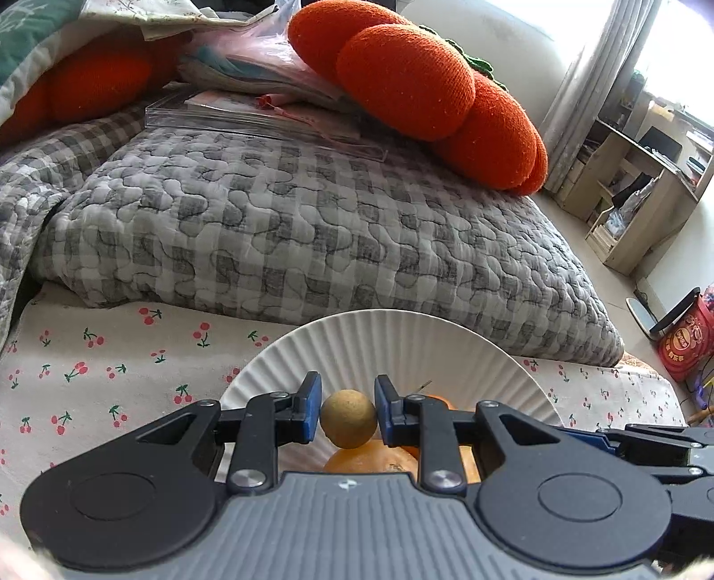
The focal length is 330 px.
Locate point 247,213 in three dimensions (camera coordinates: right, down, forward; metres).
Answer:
(-0.064, -0.060, 0.202)

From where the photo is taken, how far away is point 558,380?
0.252m

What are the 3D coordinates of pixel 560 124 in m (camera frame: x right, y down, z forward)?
(1.335, -1.132, 1.524)

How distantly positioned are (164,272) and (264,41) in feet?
1.163

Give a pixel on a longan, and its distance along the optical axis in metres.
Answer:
(348, 418), 0.126 metres

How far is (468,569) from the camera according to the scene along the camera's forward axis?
3.5 cm

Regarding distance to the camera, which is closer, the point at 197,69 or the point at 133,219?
the point at 133,219

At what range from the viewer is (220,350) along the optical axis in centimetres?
19.8

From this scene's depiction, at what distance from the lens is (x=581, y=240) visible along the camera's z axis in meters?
1.572

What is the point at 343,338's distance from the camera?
0.603ft

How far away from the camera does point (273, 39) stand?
0.337 m

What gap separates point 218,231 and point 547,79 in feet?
7.791

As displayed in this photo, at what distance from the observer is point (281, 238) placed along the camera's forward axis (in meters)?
0.206

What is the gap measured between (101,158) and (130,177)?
0.409 feet

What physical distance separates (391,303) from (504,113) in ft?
0.723

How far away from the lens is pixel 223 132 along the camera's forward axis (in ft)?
0.837

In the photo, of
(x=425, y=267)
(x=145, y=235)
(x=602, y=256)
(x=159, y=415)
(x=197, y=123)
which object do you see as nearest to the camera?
(x=159, y=415)
